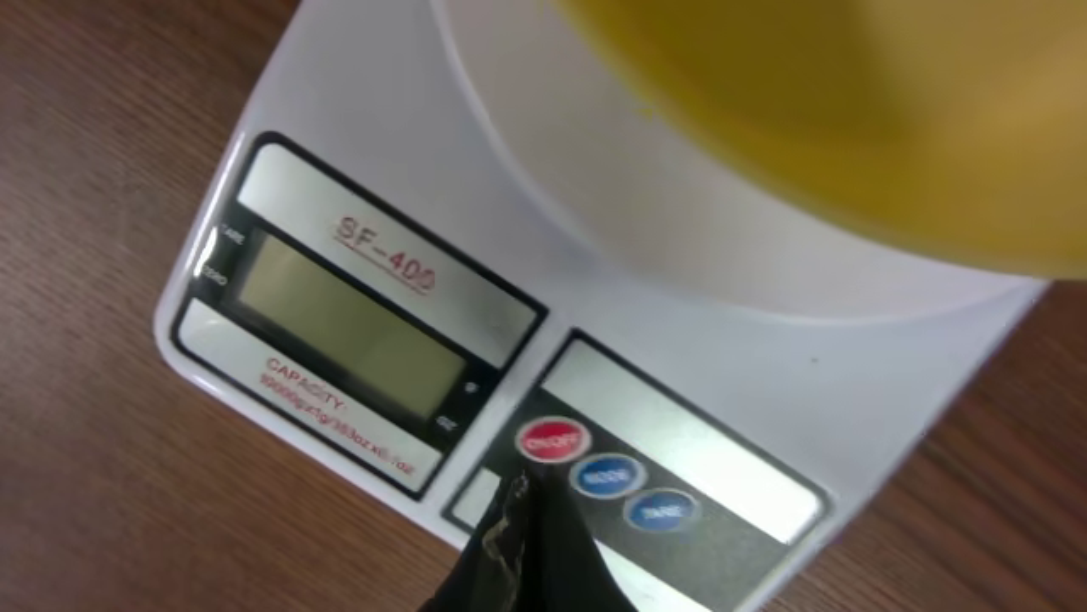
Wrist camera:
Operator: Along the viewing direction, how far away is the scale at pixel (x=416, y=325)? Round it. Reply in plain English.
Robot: The distance from the camera to the scale at pixel (x=416, y=325) is 12 cm.
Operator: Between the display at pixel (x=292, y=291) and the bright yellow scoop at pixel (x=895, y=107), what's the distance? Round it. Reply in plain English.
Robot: The estimated distance from the bright yellow scoop at pixel (x=895, y=107) to the display at pixel (x=292, y=291) is 12 cm.
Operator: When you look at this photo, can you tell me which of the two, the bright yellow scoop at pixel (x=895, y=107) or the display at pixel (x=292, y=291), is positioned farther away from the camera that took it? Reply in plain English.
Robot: From the camera's viewpoint, the farther of the bright yellow scoop at pixel (x=895, y=107) and the display at pixel (x=292, y=291) is the display.
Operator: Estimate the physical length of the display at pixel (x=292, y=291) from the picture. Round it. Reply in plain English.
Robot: The longest side of the display at pixel (x=292, y=291) is approximately 5 cm.
